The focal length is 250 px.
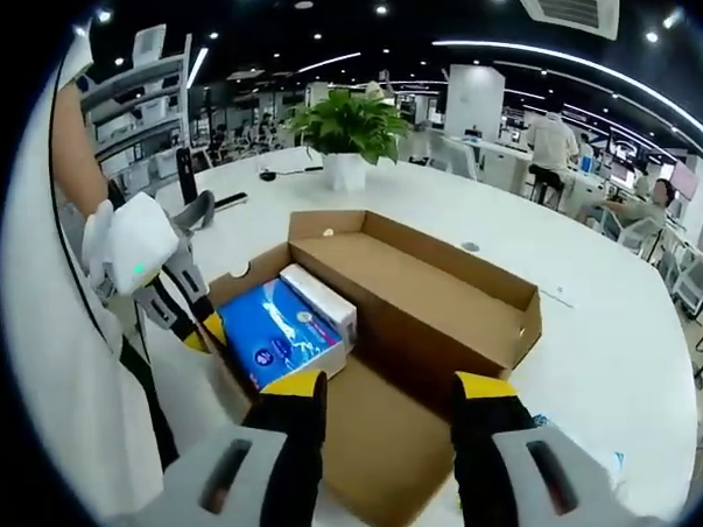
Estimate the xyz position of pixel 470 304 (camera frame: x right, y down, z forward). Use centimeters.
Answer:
(13.1, 4.6, 24.9)

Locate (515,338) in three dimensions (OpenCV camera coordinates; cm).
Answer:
(15.7, 7.4, 19.2)

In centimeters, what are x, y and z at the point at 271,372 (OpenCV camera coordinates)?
(-7.2, 9.4, 19.2)

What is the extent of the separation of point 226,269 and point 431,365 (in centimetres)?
38.7

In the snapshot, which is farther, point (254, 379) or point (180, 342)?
point (180, 342)

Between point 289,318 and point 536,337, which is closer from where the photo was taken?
point 536,337

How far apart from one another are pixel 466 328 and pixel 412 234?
0.189 metres

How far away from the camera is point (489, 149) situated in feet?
8.267

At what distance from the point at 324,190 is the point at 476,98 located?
5.362m

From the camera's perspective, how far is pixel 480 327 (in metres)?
0.206

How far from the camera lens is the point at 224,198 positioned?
0.728 metres

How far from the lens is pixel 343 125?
0.605m

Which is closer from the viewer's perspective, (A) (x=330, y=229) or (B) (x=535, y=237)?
(A) (x=330, y=229)

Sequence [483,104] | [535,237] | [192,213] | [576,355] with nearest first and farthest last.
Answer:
1. [576,355]
2. [535,237]
3. [192,213]
4. [483,104]

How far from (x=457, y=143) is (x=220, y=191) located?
1037 mm

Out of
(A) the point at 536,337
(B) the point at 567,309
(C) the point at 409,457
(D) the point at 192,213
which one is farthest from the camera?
(D) the point at 192,213

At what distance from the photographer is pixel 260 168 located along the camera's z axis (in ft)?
3.671

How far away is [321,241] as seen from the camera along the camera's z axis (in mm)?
335

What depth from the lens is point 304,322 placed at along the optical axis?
0.787ft

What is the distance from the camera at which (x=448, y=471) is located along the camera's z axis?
0.150 m

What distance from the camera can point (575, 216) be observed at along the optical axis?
1.851m

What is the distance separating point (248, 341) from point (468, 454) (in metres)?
0.214

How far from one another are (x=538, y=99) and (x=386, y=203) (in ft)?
19.238
